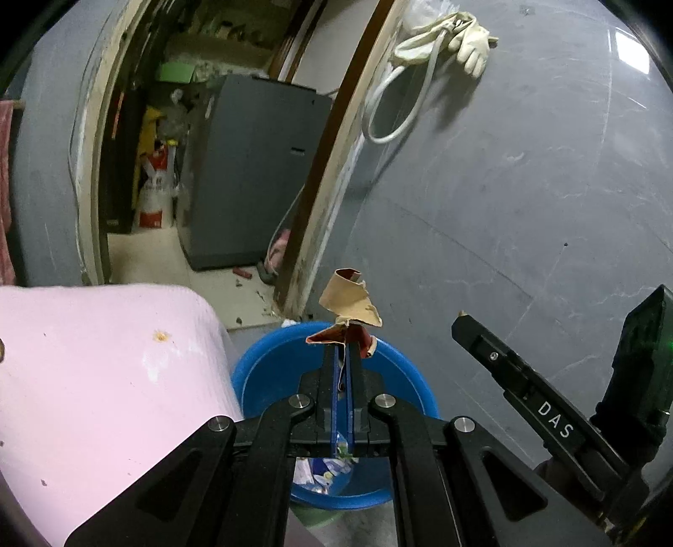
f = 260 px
Estimate the camera's range to the point at (249, 147). Roughly is fine.
Answer: 0.85 m
the depth at the point at (422, 333)? Roughly is fine.
Answer: 0.69 m
how far away is the point at (209, 268) from the point at (444, 251)
Roughly is fine.
Answer: 0.99 m
Report the depth value at the point at (209, 268). Roughly is fine.
Answer: 1.10 m
Tell me how far into the scene the point at (385, 75) sits, measured from the camera. Roughly is fine.
Answer: 0.57 m
Find the distance between the point at (444, 251) and the camera. Roughly is fine.
Answer: 0.62 m
Give the depth of the point at (340, 297) relative to the camera. Roughly is fine.
Answer: 0.14 m
